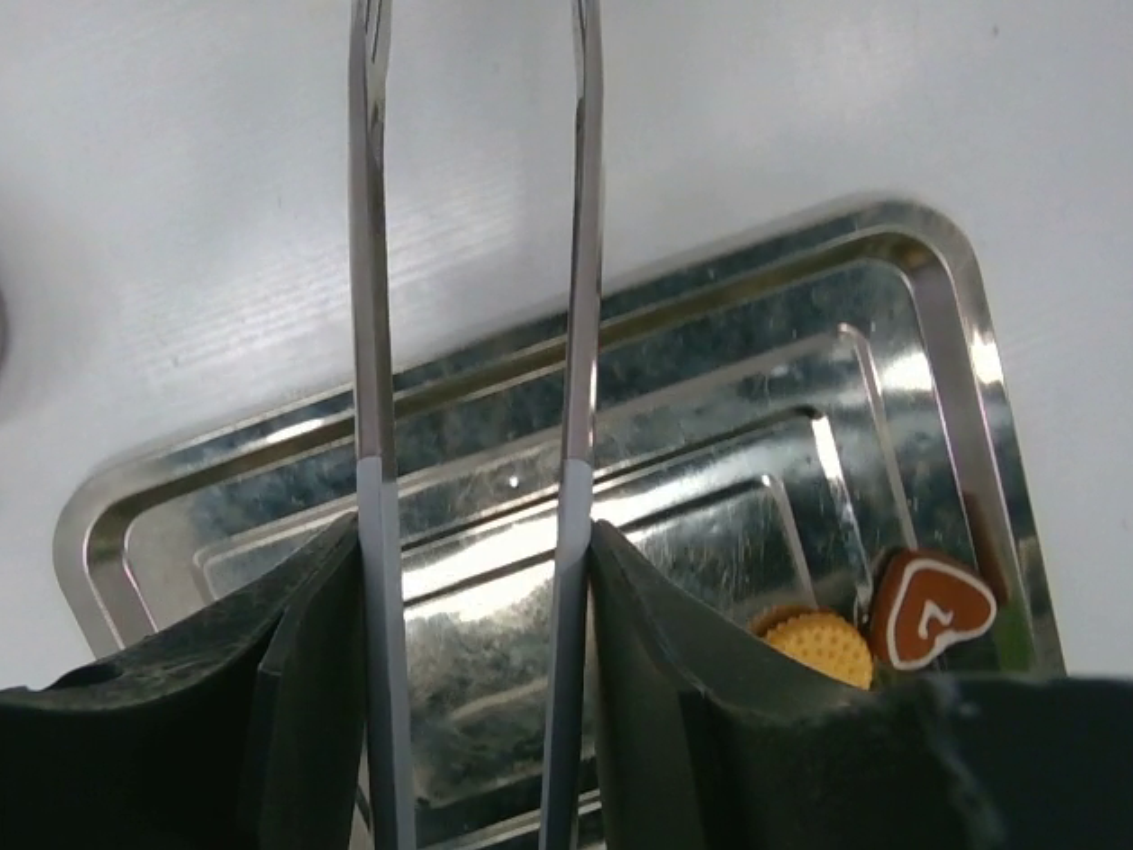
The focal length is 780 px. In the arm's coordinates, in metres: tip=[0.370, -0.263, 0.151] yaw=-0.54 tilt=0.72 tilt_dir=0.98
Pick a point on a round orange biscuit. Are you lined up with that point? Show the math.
Round orange biscuit: pixel (813, 638)
Spot straight below the gripper: (483, 423)
Error right in the picture ≈ 0.126 m
Error up in the picture ≈ -0.081 m
Picture right, in the arm's axes = (cos(yaw), sin(yaw)) = (cos(-0.54), sin(-0.54)) = (0.858, -0.514)
Picture up, in the arm's axes = (-sin(yaw), cos(yaw)) = (0.514, 0.858)
Move = error right × picture right + error up × picture up = 0.126 × (0.858, -0.514) + (-0.081) × (0.514, 0.858) = (0.066, -0.134) m
Goal = tip + move = (0.370, -0.263) + (0.066, -0.134) = (0.436, -0.397) m
Length of the move = √(0.066² + (-0.134)²) = 0.149 m
Lined up (within 0.02 m)? 0.149 ≥ 0.02, so no
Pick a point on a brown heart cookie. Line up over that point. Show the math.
Brown heart cookie: pixel (933, 602)
Spot straight below the gripper: (483, 423)
Error right in the picture ≈ 0.172 m
Error up in the picture ≈ -0.068 m
Picture right, in the arm's axes = (cos(yaw), sin(yaw)) = (cos(-0.54), sin(-0.54)) = (0.858, -0.514)
Picture up, in the arm's axes = (-sin(yaw), cos(yaw)) = (0.514, 0.858)
Move = error right × picture right + error up × picture up = 0.172 × (0.858, -0.514) + (-0.068) × (0.514, 0.858) = (0.113, -0.147) m
Goal = tip + move = (0.370, -0.263) + (0.113, -0.147) = (0.483, -0.410) m
Length of the move = √(0.113² + (-0.147)²) = 0.185 m
Lined up already (within 0.02 m)? 0.185 ≥ 0.02, so no
